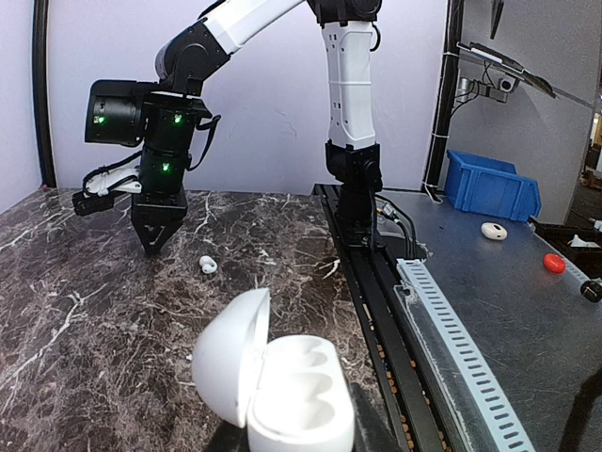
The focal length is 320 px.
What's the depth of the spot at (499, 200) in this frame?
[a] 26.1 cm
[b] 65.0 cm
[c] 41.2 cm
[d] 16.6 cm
[b]

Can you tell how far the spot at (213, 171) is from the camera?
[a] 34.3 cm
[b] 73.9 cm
[b]

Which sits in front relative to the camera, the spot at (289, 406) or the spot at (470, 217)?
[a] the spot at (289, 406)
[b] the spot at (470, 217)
[a]

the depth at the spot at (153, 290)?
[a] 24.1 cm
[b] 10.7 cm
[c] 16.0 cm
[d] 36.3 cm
[d]

